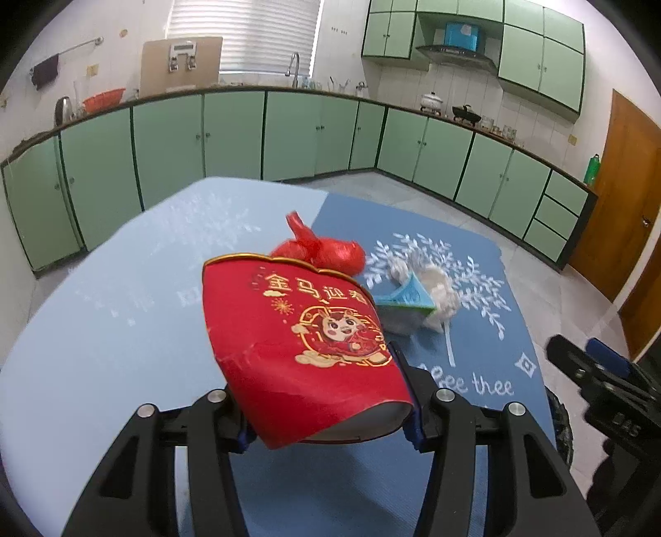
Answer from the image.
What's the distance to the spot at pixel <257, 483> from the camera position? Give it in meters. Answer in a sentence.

Measured from the camera, the spot at pixel <257, 483> is 0.11 m away.

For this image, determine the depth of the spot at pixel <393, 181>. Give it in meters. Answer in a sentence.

The camera depth at the spot at pixel <393, 181> is 2.33 m.

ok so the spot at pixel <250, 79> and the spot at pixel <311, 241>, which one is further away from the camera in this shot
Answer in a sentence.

Of the spot at pixel <250, 79> and the spot at pixel <311, 241>, the more remote from the camera is the spot at pixel <250, 79>.

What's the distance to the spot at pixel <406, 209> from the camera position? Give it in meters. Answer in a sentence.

Measured from the camera, the spot at pixel <406, 209> is 1.80 m away.

